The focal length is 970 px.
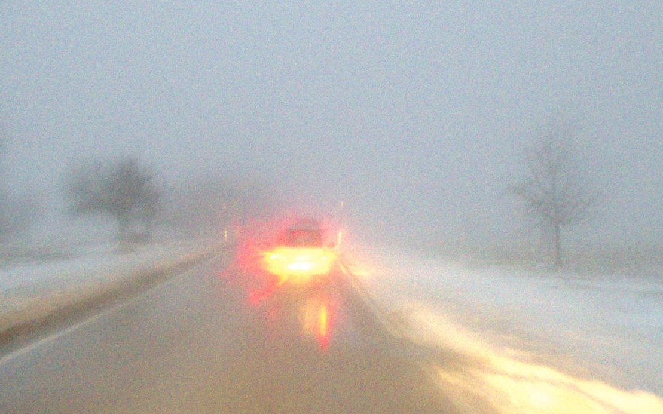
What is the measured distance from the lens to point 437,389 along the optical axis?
29.5 ft

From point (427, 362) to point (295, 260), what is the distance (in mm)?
13191

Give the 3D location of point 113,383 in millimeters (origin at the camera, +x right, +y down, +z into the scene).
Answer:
(-2040, 1578, 8984)

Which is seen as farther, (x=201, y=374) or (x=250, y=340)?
(x=250, y=340)

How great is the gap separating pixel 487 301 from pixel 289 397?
1274 cm

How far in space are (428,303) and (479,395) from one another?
9144 millimetres

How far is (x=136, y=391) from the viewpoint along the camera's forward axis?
868 cm

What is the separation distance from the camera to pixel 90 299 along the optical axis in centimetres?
1875

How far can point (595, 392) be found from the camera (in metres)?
8.69

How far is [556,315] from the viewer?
1831cm

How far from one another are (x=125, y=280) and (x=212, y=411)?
52.0 feet

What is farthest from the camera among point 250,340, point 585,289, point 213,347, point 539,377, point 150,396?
point 585,289

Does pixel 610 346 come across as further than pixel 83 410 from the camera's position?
Yes

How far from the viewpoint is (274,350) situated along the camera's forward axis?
37.5 feet

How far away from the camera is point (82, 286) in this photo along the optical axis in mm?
19936

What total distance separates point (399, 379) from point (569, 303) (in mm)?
12881

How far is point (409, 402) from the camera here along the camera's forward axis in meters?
8.31

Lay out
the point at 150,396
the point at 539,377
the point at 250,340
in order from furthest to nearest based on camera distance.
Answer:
the point at 250,340
the point at 539,377
the point at 150,396

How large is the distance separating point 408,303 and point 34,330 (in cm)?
748

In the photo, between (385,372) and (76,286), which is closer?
(385,372)

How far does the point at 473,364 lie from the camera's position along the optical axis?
10425 mm

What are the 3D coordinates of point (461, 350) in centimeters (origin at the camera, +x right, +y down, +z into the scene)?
(157, 166, 1173)

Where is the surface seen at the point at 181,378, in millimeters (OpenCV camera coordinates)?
(-1464, 1598, 9394)
